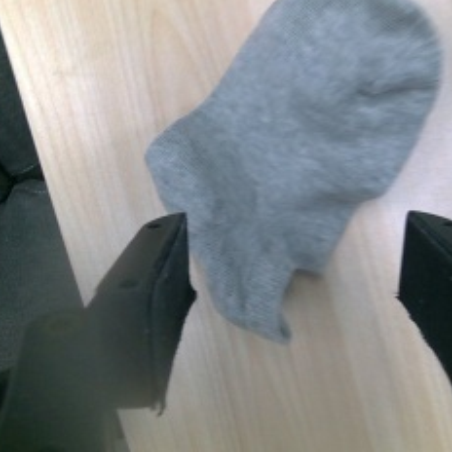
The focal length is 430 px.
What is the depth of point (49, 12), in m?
0.181
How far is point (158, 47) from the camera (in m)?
0.176
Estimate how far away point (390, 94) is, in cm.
14.8
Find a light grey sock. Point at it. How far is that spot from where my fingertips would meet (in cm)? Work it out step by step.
Where the fingertips would meet: pixel (292, 242), depth: about 11.2 cm
Light grey sock: pixel (289, 149), depth: about 17.0 cm
Ahead = object depth - fingertip depth = 17.0 - 11.2 = 5.8 cm
Right of the fingertips: about 0.4 cm
Down from the fingertips: about -3.4 cm
Distance = sqrt(ahead^2 + right^2 + down^2) = sqrt(5.8^2 + 0.4^2 + (-3.4)^2) = 6.7 cm
